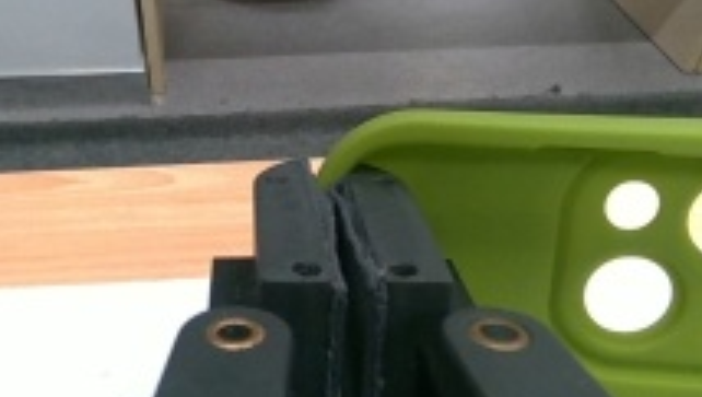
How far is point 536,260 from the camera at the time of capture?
0.425 feet

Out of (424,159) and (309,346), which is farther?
(424,159)

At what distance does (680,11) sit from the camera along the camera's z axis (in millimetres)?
1681

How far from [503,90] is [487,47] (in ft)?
0.54

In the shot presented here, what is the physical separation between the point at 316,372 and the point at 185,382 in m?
0.02

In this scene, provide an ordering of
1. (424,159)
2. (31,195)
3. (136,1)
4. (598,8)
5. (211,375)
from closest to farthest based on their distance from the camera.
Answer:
1. (211,375)
2. (424,159)
3. (31,195)
4. (136,1)
5. (598,8)

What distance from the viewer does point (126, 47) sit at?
1347 mm

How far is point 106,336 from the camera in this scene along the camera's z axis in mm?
264

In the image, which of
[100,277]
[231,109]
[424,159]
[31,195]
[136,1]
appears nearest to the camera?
[424,159]

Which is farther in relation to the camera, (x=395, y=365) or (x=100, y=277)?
(x=100, y=277)

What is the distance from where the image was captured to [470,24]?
1.78 m

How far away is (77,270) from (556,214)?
0.25m

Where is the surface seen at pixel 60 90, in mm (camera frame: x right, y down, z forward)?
(-590, -220, 1376)

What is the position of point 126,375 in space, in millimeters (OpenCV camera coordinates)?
(-82, 65, 253)

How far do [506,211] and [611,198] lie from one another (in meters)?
0.02

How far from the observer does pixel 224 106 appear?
1.46 metres

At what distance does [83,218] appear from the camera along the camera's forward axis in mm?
335

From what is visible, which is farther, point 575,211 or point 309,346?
point 575,211

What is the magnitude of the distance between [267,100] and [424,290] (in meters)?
1.44

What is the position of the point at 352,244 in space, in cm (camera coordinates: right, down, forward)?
(0.0, 0.6, 9.0)

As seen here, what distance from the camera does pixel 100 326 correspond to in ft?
0.88

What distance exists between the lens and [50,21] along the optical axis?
1271 mm
